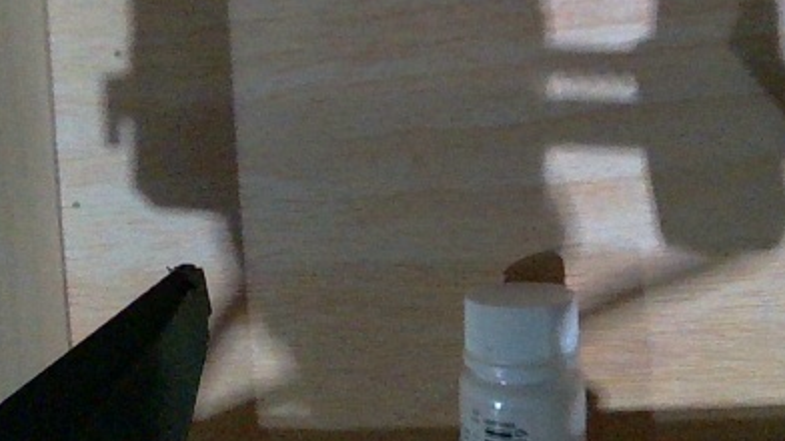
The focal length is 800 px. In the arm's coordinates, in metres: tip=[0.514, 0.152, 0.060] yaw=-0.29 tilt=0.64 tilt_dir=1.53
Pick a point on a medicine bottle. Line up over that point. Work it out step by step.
Medicine bottle: pixel (523, 399)
Where the gripper would land: (564, 246)
Error right in the image: about -0.007 m
Error up in the image: about -0.032 m
Image right, in the arm's axes = (cos(yaw), sin(yaw)) = (cos(-0.29), sin(-0.29)) = (0.958, -0.286)
Image up, in the arm's axes = (-sin(yaw), cos(yaw)) = (0.286, 0.958)
Move = error right * image right + error up * image up = -0.007 * (0.958, -0.286) + (-0.032) * (0.286, 0.958) = (-0.016, -0.029) m
Target = tip + move = (0.514, 0.152) + (-0.016, -0.029) = (0.498, 0.123) m
Distance to move = sqrt((-0.016)^2 + (-0.029)^2) = 0.033 m
Lined up before the move (within 0.02 m)? 0.033 >= 0.02, so no
